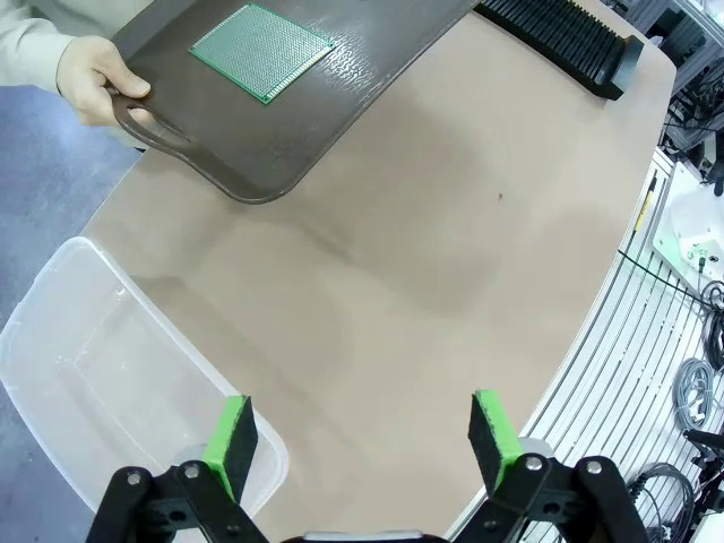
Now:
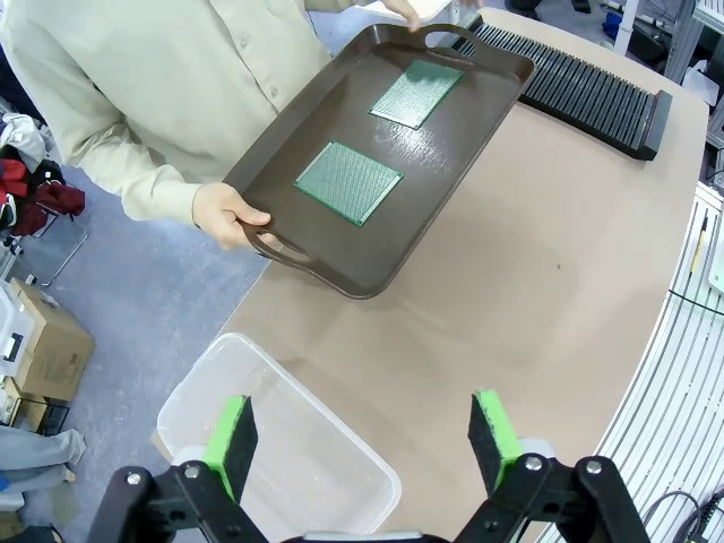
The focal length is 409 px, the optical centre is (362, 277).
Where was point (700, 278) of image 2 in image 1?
[644, 239]
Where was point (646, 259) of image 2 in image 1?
[599, 204]
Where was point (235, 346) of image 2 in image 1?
[85, 256]
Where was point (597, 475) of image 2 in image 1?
on the gripper
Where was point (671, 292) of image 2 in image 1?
[617, 247]
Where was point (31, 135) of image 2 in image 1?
out of view
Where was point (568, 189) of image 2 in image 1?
[518, 109]
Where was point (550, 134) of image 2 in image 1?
[503, 48]
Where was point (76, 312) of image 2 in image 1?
out of view
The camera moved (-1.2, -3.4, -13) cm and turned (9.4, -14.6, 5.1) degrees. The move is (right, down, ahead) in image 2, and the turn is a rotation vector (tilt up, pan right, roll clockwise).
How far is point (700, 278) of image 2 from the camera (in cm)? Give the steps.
Match in image 1: (644, 239)
Lens distortion: too large to triangulate
Depth ≈ 62.6 cm
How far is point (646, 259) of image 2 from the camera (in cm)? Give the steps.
Match in image 1: (599, 204)
Lens distortion: too large to triangulate
Depth ≈ 54.7 cm
